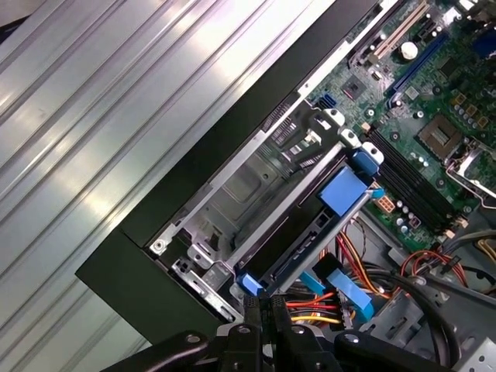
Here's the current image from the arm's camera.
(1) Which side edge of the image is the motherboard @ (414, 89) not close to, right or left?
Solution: left
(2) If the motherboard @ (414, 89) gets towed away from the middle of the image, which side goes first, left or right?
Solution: right
